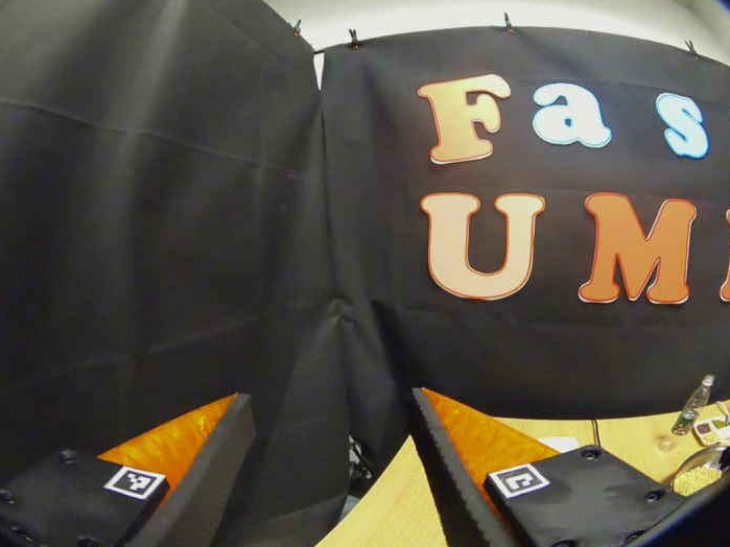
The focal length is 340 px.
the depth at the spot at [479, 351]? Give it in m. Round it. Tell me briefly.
The camera is 0.89m from the spot at [479, 351].
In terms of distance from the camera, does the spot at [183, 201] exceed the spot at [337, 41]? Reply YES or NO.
NO
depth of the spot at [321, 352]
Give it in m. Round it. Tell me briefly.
Looks like 0.99m.
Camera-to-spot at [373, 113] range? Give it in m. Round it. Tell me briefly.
The spot at [373, 113] sits about 1.04m away.
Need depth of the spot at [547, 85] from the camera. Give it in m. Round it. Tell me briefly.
That's 0.75m.
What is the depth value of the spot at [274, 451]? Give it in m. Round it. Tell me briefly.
The depth is 0.77m.
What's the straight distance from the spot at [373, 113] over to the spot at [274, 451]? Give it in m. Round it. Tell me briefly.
It comes to 1.25m.
